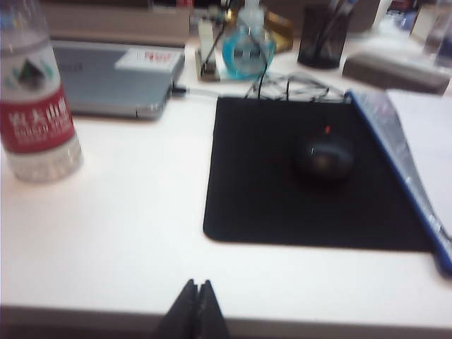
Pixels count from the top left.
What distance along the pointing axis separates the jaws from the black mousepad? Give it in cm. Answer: Still 17.4cm.
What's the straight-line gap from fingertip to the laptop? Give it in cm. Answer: It measures 43.4cm.
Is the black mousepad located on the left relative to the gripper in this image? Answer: No
